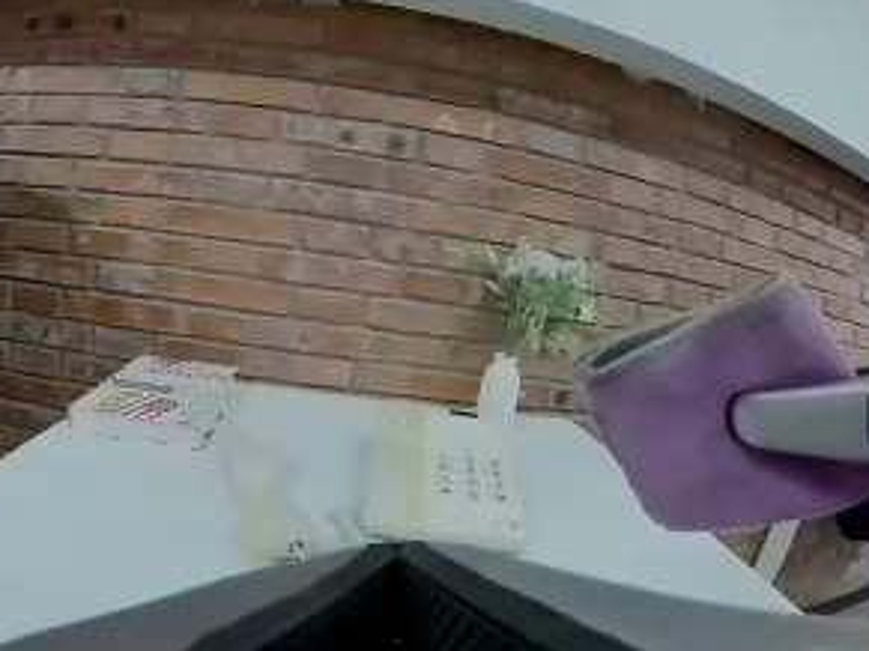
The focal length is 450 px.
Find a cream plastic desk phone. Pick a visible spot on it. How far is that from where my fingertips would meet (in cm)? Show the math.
Where the fingertips would meet: at (417, 531), depth ≈ 11.0 cm
Cream plastic desk phone: at (446, 473), depth ≈ 46.1 cm
Ahead = object depth - fingertip depth = 46.1 - 11.0 = 35.1 cm
Right of the fingertips ≈ 5.5 cm
Down from the fingertips ≈ 10.5 cm
Total distance = √(ahead² + right² + down²) = √(35.1² + 5.5² + 10.5²) = 37.0 cm
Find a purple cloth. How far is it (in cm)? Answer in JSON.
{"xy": [664, 383], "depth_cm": 20.0}
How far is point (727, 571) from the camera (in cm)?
37.2
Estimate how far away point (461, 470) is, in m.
0.469
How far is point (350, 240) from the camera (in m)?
0.767
